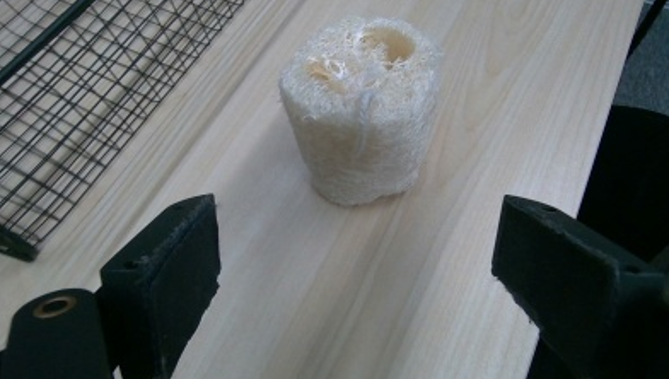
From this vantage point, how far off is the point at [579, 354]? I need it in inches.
2.8

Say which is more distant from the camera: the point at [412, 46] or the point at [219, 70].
point at [219, 70]

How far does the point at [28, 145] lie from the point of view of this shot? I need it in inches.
8.7

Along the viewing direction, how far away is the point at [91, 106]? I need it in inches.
9.2

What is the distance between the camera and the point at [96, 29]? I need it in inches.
10.2

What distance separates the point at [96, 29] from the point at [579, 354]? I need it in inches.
12.7

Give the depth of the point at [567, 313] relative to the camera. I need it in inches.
2.9

